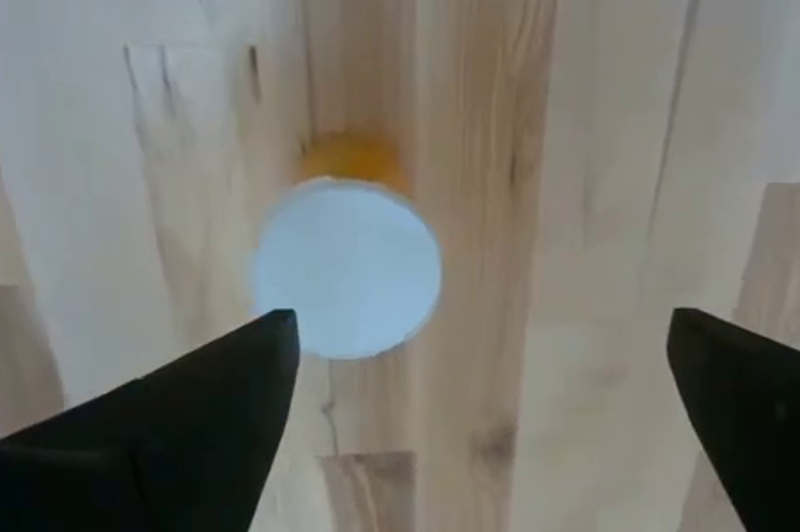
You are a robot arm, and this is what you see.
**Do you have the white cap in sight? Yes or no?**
yes

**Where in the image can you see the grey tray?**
can't see any grey tray

